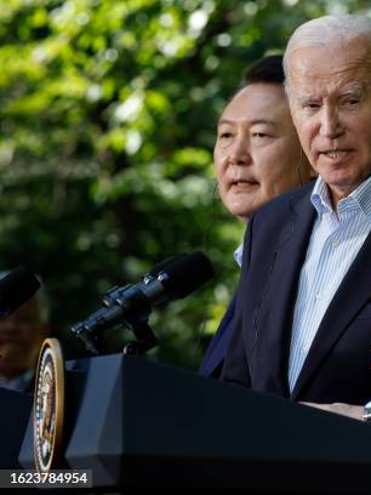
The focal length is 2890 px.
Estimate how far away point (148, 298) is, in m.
6.219
